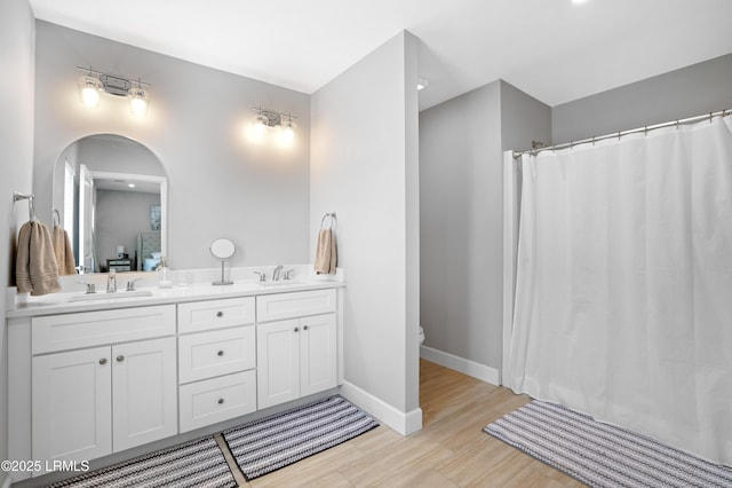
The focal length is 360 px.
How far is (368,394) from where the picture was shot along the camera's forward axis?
253 cm

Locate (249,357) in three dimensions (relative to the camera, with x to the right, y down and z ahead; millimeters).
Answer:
(-762, 747, 2336)

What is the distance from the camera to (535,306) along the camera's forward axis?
2.77 m

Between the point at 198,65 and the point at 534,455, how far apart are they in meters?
3.42

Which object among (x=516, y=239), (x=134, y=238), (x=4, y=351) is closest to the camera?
(x=4, y=351)

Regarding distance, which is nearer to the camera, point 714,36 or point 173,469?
point 173,469

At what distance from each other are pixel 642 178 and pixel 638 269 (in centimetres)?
58

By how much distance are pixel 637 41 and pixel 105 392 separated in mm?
3875

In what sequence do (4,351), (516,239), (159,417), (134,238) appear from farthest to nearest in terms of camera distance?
(516,239) > (134,238) > (159,417) > (4,351)

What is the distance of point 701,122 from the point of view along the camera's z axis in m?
2.06

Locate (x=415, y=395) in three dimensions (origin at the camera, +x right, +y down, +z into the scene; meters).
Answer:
(0.32, 0.98, 2.31)

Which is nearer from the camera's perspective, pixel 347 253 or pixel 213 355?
pixel 213 355

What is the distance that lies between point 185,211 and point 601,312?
303 centimetres

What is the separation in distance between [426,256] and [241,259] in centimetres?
177

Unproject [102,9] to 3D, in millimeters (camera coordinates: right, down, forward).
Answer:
(-1535, -1362, 2072)

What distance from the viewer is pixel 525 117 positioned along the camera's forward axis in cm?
319

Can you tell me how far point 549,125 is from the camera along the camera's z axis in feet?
11.4

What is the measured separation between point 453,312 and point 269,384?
1753 millimetres

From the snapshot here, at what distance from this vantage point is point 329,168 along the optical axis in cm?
296

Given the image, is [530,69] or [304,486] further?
[530,69]

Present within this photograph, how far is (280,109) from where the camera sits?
3059 millimetres

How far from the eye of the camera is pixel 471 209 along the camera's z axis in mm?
3170

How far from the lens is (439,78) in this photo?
9.58 ft
